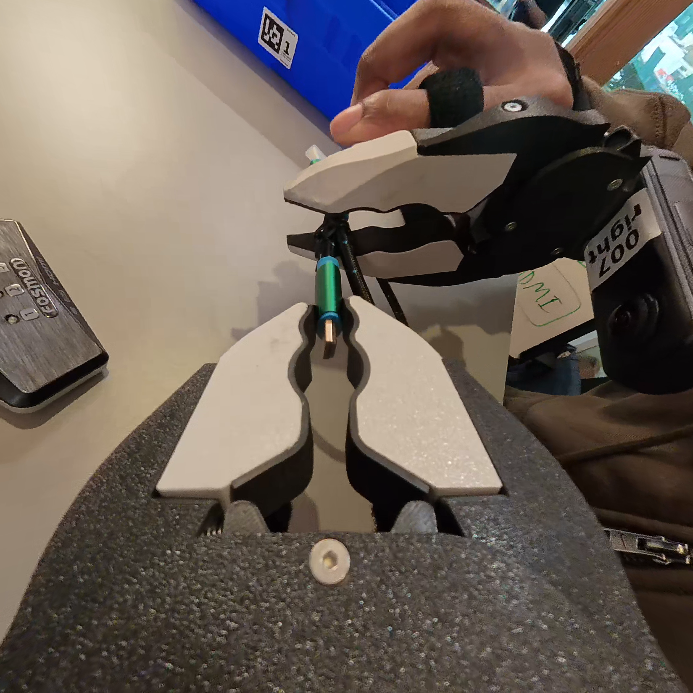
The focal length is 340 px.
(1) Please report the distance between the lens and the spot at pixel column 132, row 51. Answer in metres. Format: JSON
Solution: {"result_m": 0.256}
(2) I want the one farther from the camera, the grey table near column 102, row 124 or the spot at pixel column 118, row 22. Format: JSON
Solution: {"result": "spot at pixel column 118, row 22"}
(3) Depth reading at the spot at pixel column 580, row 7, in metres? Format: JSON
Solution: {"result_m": 2.515}
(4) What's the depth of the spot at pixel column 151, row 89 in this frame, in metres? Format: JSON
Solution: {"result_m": 0.250}
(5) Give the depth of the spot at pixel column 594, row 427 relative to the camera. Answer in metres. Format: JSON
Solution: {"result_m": 0.241}
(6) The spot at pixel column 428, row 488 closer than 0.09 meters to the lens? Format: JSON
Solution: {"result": true}
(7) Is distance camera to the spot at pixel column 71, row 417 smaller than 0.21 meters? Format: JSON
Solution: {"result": true}
